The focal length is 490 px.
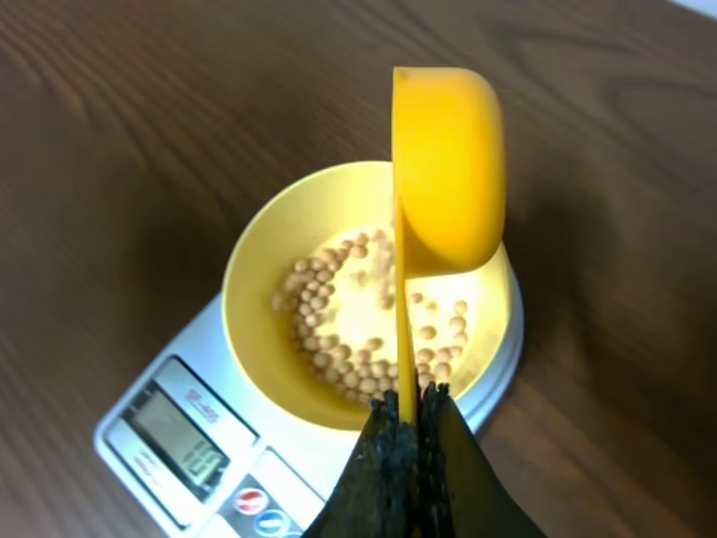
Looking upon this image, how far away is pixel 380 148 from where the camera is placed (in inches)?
13.02

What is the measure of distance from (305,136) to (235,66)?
9.3cm

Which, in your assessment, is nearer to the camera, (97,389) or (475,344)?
(475,344)

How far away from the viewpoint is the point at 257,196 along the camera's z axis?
1.078 ft

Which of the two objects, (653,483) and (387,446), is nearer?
(387,446)

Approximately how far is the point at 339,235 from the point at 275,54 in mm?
207

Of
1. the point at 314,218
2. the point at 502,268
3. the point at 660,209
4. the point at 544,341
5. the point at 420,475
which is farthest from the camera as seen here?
the point at 660,209

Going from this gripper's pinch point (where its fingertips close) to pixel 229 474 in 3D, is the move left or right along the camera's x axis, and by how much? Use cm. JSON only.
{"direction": "left", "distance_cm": 7.0}

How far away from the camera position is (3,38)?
1.402 feet

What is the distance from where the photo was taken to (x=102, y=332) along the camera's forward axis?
30.3 centimetres

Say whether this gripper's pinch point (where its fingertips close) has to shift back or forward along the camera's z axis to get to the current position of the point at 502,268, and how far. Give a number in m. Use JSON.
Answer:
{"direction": "forward", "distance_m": 0.099}

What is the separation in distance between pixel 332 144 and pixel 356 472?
29.0 cm

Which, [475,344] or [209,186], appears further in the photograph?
[209,186]

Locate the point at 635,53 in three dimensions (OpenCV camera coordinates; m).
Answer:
(0.203, -0.158, 0.336)

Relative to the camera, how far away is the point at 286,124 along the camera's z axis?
0.350 metres

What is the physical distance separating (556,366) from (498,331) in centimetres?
8.6

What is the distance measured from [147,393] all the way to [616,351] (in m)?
0.252

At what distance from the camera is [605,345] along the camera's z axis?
0.839ft

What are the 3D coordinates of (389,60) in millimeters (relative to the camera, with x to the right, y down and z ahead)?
(24, -157, 362)

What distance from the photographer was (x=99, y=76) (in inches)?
15.55

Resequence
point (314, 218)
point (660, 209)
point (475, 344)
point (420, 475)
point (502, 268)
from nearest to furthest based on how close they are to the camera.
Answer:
point (420, 475) < point (502, 268) < point (475, 344) < point (314, 218) < point (660, 209)

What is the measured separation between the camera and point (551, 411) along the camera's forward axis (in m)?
0.247

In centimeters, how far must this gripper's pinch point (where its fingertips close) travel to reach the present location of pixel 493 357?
10.0

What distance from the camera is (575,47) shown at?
346mm

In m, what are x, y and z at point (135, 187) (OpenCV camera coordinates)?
(-0.152, -0.056, 0.345)

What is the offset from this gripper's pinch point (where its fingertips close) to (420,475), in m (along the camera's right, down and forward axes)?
(0.001, -0.004, -0.024)

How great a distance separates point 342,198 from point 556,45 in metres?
0.234
